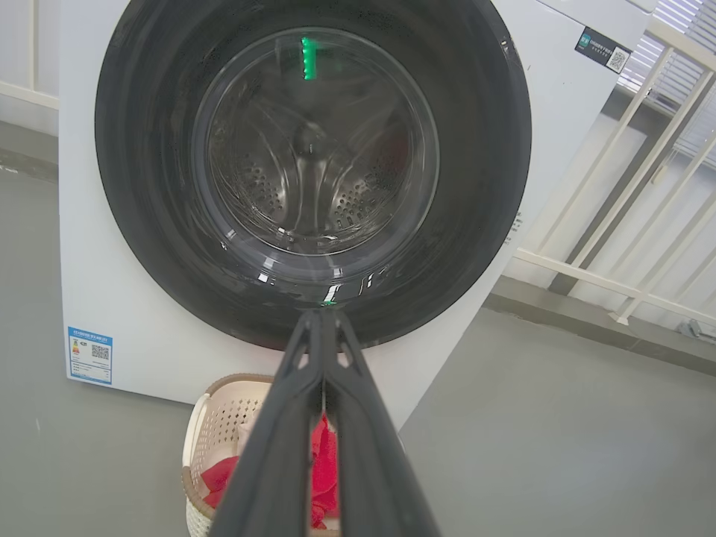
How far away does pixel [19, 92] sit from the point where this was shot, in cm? approx. 113.3 cm
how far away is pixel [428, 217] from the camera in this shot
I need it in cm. approx. 47.5 cm
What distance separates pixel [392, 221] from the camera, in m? approx. 0.514 m
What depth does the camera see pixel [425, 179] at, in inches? approx. 18.6 in
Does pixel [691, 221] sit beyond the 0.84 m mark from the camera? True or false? true
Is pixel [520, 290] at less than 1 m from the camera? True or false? false
